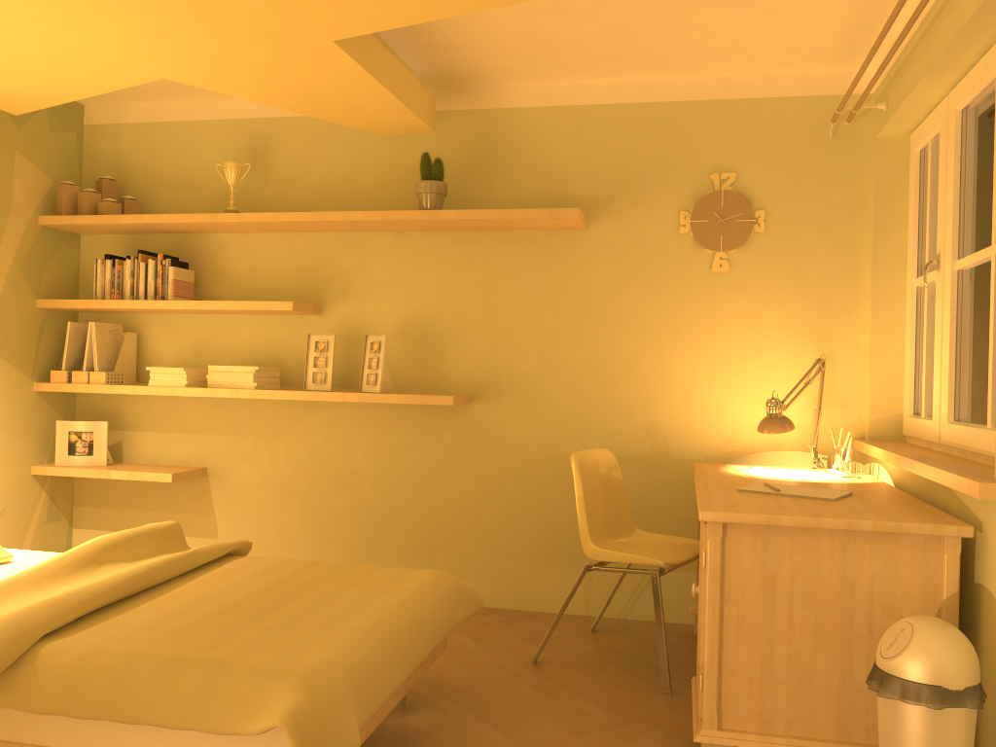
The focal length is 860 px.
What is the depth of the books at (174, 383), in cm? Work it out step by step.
Edges: (148, 382), (207, 383)
True span ≈ 28.1 cm
Span in the image = √((207 - 148)² + (383 - 382)²) = 59 px
Distance = focal length × true span / span in the image = 860 × 28.1 / 59 = 409.6 cm
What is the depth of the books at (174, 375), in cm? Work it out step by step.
Edges: (149, 375), (206, 375)
True span ≈ 27.4 cm
Span in the image = 206 - 149 = 57 px
Distance = focal length × true span / span in the image = 860 × 27.4 / 57 = 413.4 cm
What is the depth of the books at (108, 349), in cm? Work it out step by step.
Edges: (108, 323), (108, 383)
True span ≈ 29.7 cm
Span in the image = 383 - 323 = 60 px
Distance = focal length × true span / span in the image = 860 × 29.7 / 60 = 425.7 cm
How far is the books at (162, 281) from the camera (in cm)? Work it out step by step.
Edges: (162, 260), (162, 299)
True span ≈ 18.8 cm
Span in the image = 299 - 260 = 39 px
Distance = focal length × true span / span in the image = 860 × 18.8 / 39 = 414.6 cm
